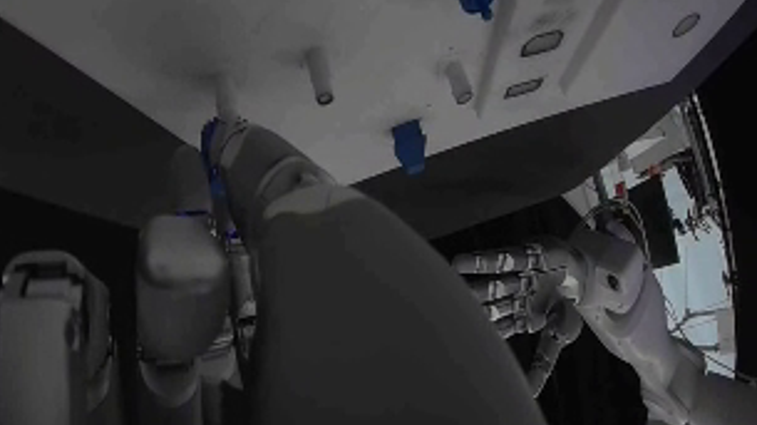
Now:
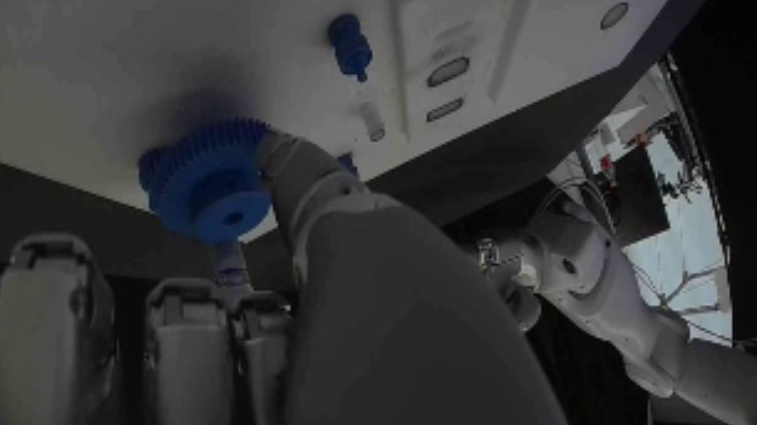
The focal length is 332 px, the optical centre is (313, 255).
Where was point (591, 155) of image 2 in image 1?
[607, 180]
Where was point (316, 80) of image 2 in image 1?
[418, 20]
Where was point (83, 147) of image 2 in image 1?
[141, 39]
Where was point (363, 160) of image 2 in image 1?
[433, 128]
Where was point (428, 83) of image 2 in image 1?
[521, 51]
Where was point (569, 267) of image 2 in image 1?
[613, 283]
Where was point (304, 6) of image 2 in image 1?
out of view
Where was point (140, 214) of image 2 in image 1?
[179, 145]
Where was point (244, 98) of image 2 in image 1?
[338, 21]
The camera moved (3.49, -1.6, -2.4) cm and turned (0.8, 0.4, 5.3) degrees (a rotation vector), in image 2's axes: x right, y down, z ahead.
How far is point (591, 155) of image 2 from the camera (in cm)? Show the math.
Same point in image 1: (607, 180)
Lens distortion: too large to triangulate
Depth: about 126.2 cm
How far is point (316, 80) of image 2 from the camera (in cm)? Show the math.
Same point in image 1: (418, 20)
Lens distortion: too large to triangulate
Depth: about 14.8 cm
